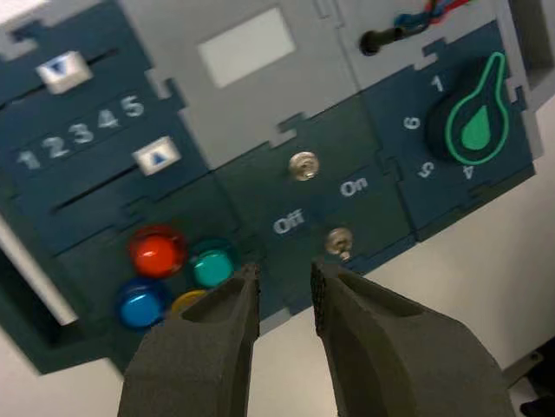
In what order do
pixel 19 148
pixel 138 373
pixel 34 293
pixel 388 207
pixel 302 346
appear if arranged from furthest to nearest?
pixel 302 346
pixel 388 207
pixel 34 293
pixel 19 148
pixel 138 373

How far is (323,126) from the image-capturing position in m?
0.223

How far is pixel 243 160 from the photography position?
0.216m

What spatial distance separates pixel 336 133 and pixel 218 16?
0.092 m

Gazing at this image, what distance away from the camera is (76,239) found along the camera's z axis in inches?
7.98

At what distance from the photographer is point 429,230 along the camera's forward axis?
258 millimetres

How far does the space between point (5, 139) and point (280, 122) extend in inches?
5.67

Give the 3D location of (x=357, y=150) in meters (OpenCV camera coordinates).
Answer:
(0.049, -0.035, 0.232)

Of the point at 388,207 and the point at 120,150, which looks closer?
the point at 120,150

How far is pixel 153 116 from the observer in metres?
0.199

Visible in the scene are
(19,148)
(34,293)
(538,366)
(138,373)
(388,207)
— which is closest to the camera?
(138,373)

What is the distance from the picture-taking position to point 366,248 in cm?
24.8

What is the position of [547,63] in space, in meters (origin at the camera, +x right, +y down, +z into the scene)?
(0.177, -0.095, 0.253)

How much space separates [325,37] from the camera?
0.697ft

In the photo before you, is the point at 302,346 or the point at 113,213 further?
the point at 302,346

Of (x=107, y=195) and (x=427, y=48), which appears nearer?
(x=107, y=195)

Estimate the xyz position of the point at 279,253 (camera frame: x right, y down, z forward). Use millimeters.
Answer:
(1, 28, 234)

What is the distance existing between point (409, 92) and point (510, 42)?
74 millimetres

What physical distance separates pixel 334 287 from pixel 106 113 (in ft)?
0.503

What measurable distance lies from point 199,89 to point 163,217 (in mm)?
74

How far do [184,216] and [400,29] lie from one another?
151 mm

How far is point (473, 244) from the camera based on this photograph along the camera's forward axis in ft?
1.224

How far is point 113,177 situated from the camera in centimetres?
20.1
